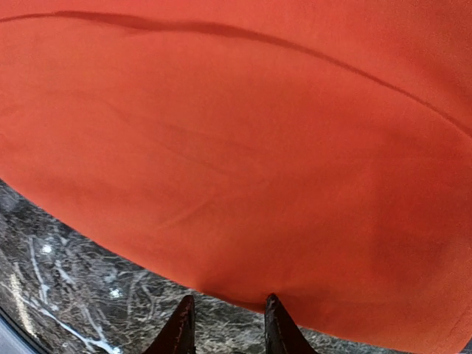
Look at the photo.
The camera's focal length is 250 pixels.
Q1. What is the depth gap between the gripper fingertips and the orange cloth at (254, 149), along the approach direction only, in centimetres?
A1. 1.9 cm from the fingertips.

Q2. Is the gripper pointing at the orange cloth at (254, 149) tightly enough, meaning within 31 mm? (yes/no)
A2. no

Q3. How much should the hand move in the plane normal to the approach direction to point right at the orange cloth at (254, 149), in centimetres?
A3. Move the gripper 0.8 cm to the right and 5.9 cm up.

